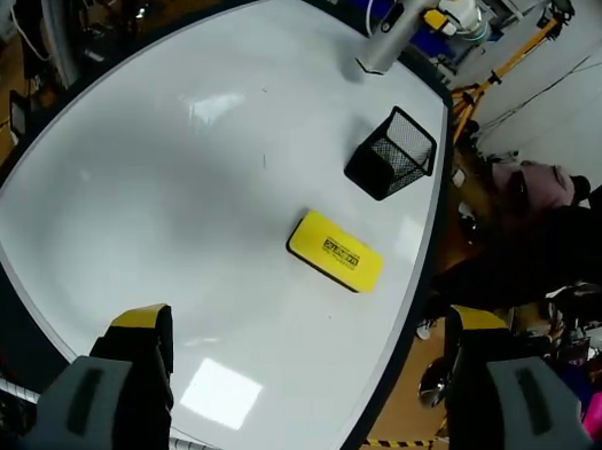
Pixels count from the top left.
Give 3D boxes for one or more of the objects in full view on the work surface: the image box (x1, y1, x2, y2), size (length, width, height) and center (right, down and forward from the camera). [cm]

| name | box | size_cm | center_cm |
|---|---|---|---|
| yellow whiteboard eraser | [287, 211, 383, 292] | [11.2, 5.2, 2.5] | [4.0, 3.6, 27.3] |

